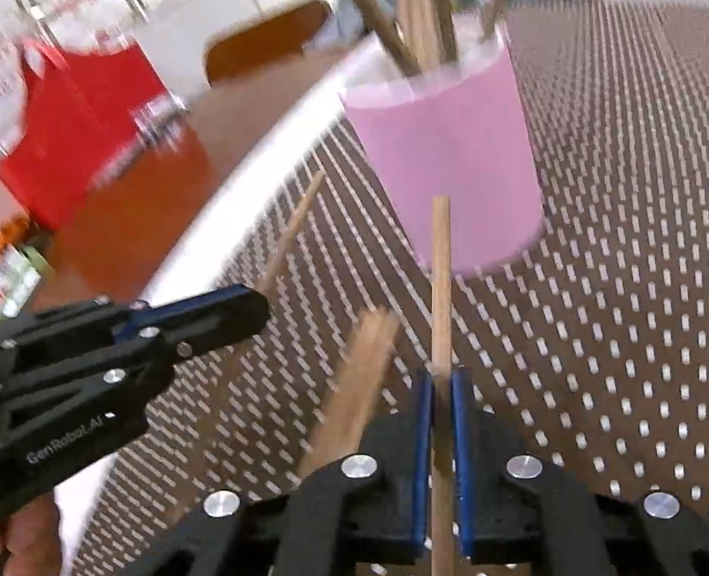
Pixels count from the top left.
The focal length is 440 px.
**Question:** If I'm looking through this camera, how far away is the spot at (563, 85), in centimeters? Just the number.
**Answer:** 31.9

**Question:** The red bag at (73, 116) — depth, in centimeters? Just the number.
**Answer:** 79.3

**Question:** Find the depth of the spot at (652, 74). Use centimeters. Just the number.
**Answer:** 28.3

**Question:** Estimate the distance between the camera and the spot at (370, 95). Use centimeters. Just the number.
**Answer:** 18.8

**Question:** Which object, the spot at (171, 168) or the spot at (671, 379), has more distance to the camera?
**Answer:** spot at (171, 168)

